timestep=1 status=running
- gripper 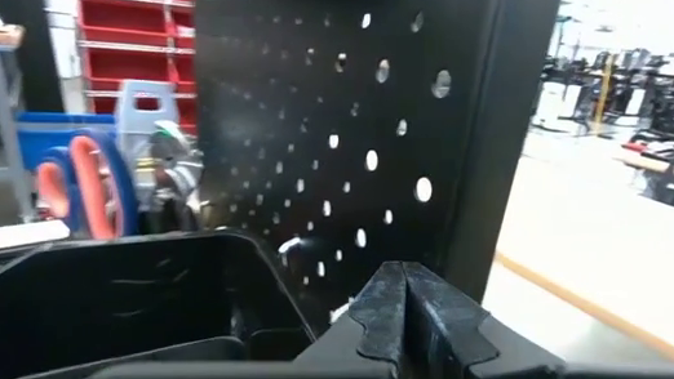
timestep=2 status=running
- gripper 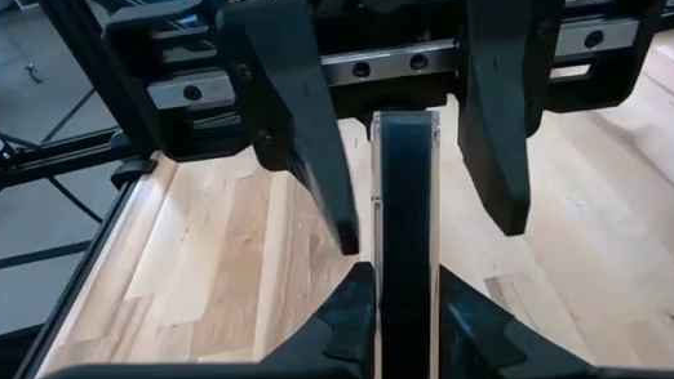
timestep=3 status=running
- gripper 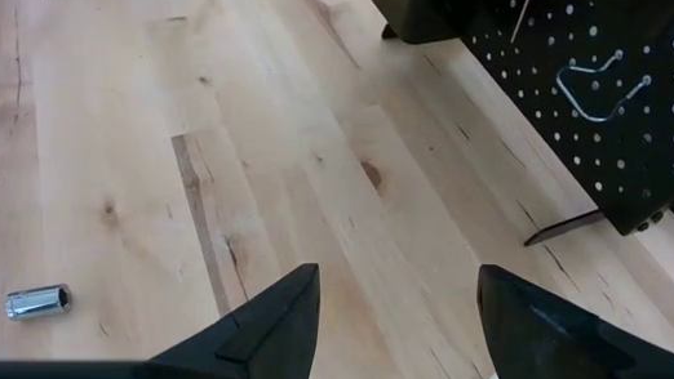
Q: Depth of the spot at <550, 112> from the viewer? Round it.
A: 0.3 metres
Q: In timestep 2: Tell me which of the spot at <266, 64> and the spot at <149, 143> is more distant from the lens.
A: the spot at <149, 143>
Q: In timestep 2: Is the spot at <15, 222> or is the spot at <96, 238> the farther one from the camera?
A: the spot at <15, 222>
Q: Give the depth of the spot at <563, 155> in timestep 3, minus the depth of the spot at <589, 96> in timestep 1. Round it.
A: -3.6 metres
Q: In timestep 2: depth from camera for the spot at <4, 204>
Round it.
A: 2.4 metres
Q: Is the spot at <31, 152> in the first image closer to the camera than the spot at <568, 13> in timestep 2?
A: no
